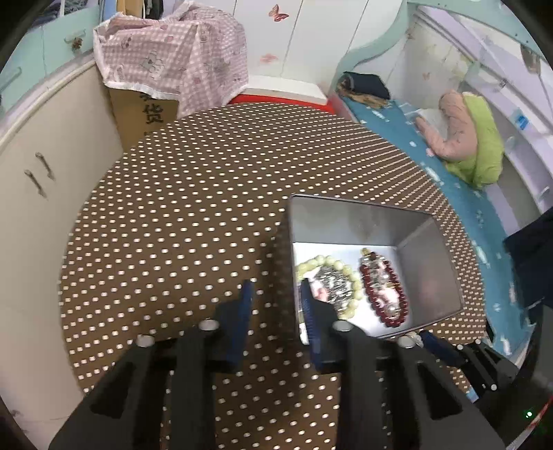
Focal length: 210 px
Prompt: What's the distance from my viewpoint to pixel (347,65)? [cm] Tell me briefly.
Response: The depth of pixel (347,65) is 112.5 centimetres.

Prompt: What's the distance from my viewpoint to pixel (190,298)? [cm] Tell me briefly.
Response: The depth of pixel (190,298) is 15.5 centimetres.

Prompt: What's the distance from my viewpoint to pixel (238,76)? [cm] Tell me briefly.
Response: The depth of pixel (238,76) is 99.3 centimetres.

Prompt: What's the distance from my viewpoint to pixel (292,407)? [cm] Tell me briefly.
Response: The depth of pixel (292,407) is 12.4 centimetres.

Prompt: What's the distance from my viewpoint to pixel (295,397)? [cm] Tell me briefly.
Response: The depth of pixel (295,397) is 12.9 centimetres.

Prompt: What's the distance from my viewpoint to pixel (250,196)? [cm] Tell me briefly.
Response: The depth of pixel (250,196) is 21.8 centimetres.

